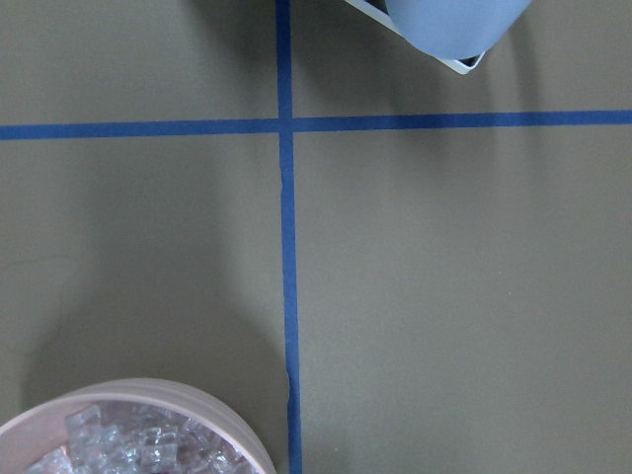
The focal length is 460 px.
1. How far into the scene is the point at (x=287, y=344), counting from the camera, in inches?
13.6 in
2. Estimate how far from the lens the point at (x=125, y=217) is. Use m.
0.333 m
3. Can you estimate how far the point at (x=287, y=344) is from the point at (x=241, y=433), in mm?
82 mm
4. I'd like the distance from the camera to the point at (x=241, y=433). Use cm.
27.5 cm
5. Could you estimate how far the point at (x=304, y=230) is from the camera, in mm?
337 mm
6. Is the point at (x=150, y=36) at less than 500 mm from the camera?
yes
